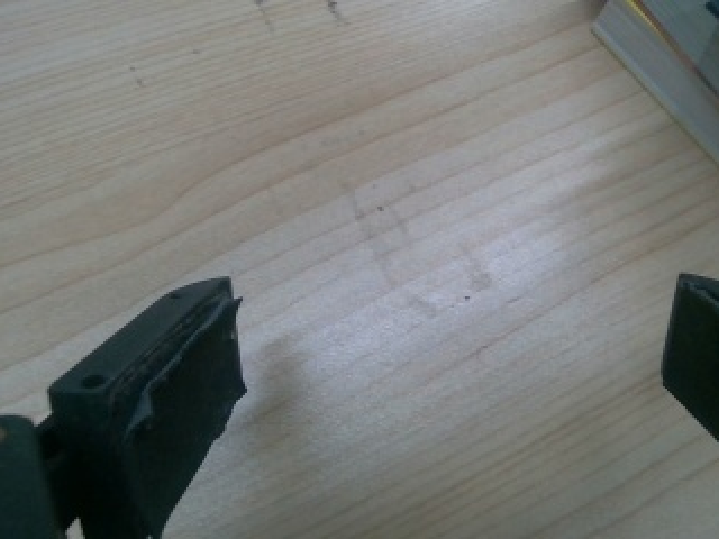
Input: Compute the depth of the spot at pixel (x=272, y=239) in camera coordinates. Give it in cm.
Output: 13.0 cm
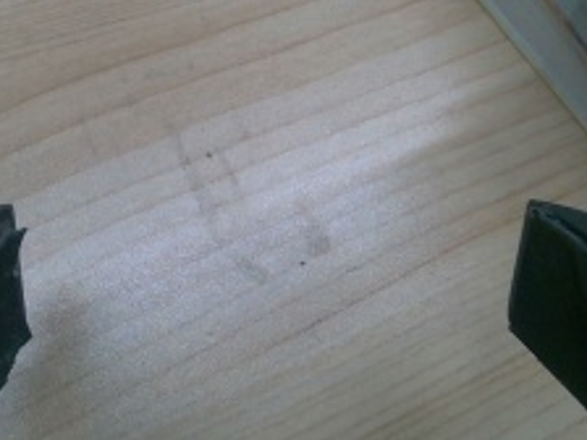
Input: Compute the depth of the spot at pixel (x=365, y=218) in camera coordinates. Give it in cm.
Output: 13.7 cm
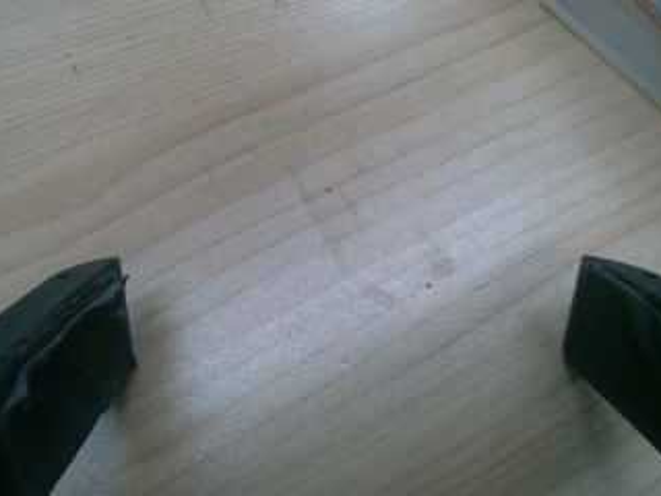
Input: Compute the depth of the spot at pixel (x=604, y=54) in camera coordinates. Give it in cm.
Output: 13.3 cm
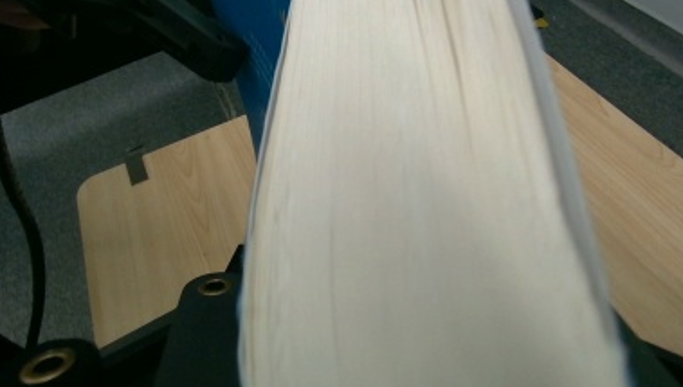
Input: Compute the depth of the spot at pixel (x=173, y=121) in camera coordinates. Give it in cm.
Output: 133.6 cm
